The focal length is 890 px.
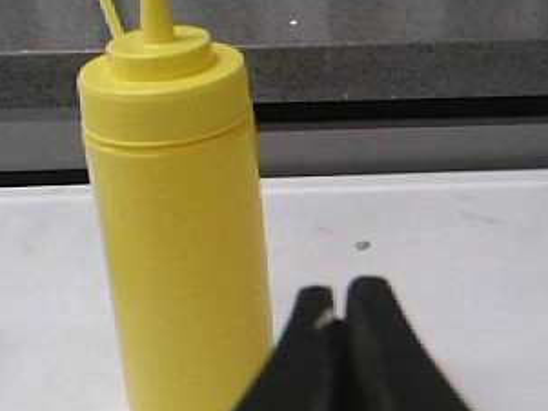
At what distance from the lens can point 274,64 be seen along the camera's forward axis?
1.862 ft

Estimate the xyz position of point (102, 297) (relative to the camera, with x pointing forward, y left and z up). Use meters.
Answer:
(0.500, 0.091, -0.048)

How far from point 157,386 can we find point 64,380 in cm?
9.1

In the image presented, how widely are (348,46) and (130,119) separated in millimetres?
274

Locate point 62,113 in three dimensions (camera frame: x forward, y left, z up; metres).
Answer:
(0.614, 0.142, 0.062)

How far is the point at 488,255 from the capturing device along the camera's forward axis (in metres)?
0.503

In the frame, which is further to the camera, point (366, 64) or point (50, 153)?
point (50, 153)

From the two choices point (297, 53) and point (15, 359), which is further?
point (297, 53)

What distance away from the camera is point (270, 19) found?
2.041ft

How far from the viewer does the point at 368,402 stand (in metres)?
0.087

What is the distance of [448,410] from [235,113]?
0.246 metres

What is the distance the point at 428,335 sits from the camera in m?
0.445

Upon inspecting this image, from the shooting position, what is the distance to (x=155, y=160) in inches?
12.39

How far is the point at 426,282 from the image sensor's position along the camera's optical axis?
1.591ft

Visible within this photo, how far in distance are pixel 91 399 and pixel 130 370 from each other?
2.50 inches

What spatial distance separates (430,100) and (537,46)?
3.34 inches

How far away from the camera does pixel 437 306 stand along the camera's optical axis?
0.466m

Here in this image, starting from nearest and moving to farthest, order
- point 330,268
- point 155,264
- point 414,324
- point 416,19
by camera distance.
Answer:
point 155,264 < point 414,324 < point 330,268 < point 416,19

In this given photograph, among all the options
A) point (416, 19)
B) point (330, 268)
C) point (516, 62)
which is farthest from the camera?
point (416, 19)

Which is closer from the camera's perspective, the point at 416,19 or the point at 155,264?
the point at 155,264

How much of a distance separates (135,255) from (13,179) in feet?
1.103

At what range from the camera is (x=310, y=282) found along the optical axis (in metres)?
0.495

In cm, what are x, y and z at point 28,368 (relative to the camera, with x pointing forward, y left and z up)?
(45.1, 11.6, -7.6)
